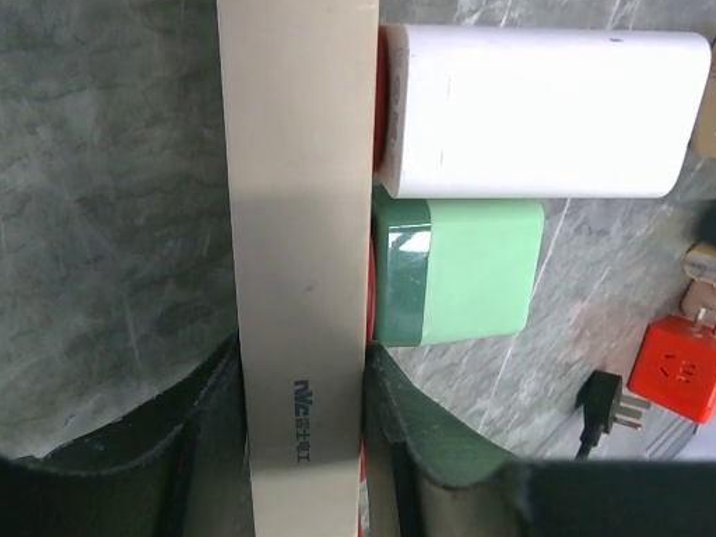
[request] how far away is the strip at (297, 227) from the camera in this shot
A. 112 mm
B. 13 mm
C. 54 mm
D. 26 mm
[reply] A
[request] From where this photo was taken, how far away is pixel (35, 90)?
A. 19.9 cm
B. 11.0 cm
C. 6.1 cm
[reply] B
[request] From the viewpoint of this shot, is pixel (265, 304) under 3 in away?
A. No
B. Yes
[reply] A
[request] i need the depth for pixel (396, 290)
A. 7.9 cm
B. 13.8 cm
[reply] B
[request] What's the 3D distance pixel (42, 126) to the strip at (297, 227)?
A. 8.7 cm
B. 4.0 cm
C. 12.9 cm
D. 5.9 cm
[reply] D
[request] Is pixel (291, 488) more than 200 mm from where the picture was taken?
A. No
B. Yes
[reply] A
